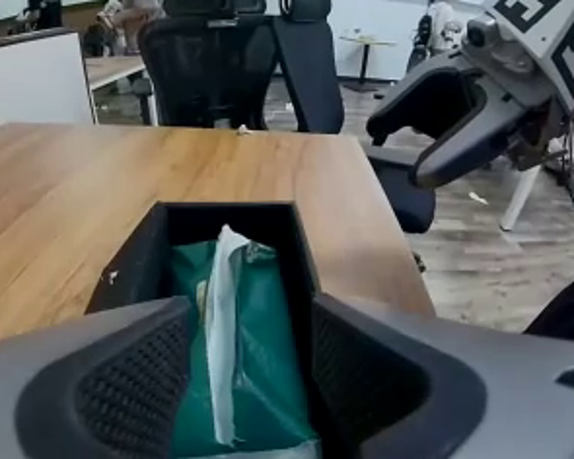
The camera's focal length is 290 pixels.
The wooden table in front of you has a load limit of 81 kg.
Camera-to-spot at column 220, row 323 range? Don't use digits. Seventeen centimetres.
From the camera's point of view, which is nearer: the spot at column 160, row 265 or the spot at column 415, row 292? The spot at column 160, row 265.
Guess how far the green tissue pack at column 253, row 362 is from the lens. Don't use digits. Sixteen centimetres.
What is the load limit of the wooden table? 81 kg
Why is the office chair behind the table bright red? The office chair behind the table is black, not red.
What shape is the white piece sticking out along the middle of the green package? A long, narrow strip
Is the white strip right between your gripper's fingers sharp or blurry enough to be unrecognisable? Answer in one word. Sharp
